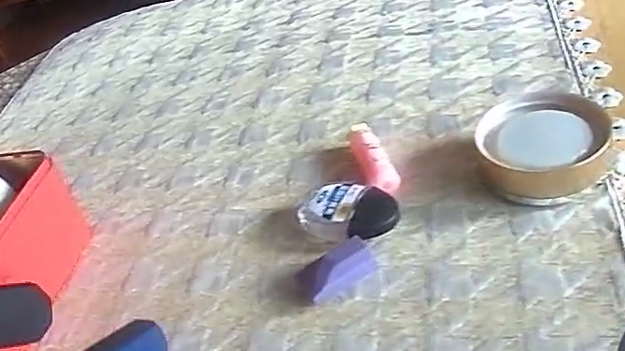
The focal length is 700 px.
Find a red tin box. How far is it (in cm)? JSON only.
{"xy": [38, 239], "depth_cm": 35.9}
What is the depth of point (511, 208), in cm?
36.0
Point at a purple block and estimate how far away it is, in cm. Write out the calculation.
Position in the image: (345, 264)
Opposite edges: (304, 293), (369, 249)
Size in pixels = √((369 - 304)² + (293 - 249)²) = 78 px
Actual size ≈ 3.8 cm
Distance from the camera = focal length · actual size / size in pixels = 700 · 3.8 / 78 = 34.1 cm
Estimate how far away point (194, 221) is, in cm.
40.1
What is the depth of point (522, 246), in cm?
33.7
